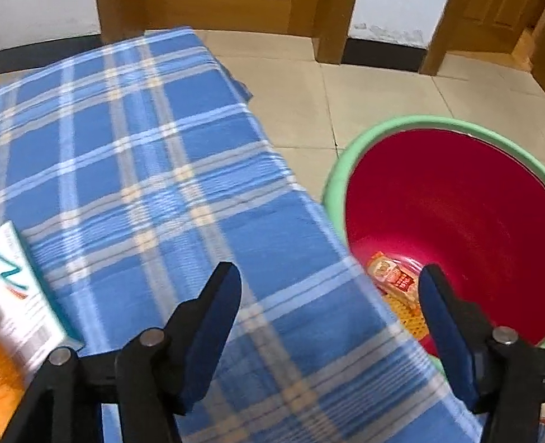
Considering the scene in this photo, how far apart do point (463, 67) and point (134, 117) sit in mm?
1635

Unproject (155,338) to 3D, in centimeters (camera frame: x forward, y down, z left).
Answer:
(8.0, 2.9, 3.0)

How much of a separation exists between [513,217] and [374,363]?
262 millimetres

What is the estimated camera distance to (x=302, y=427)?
0.143 metres

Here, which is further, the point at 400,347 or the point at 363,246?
the point at 363,246

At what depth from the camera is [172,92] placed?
0.267m

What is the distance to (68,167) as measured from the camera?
218mm

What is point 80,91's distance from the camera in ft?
0.868

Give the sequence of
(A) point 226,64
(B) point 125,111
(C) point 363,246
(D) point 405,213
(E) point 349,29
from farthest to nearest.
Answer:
(A) point 226,64
(E) point 349,29
(C) point 363,246
(D) point 405,213
(B) point 125,111

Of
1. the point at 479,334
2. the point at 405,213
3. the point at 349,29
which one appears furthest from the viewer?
the point at 349,29

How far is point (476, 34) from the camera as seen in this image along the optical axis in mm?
1356

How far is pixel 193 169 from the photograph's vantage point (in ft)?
0.731

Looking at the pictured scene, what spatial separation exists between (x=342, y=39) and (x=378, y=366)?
1257 millimetres

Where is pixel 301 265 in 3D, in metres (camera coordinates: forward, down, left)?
(0.190, 0.024, -0.015)

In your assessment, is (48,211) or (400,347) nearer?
(400,347)

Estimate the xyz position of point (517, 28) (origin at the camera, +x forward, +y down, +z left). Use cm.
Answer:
(136.6, -109.7, -137.6)

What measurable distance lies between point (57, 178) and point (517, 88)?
6.141ft

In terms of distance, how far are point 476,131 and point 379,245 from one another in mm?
215

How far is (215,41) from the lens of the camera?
1.289 metres

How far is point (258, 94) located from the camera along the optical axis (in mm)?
1117

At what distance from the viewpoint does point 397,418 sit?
14.5cm

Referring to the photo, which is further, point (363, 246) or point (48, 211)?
point (363, 246)

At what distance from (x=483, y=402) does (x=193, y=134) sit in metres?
0.233
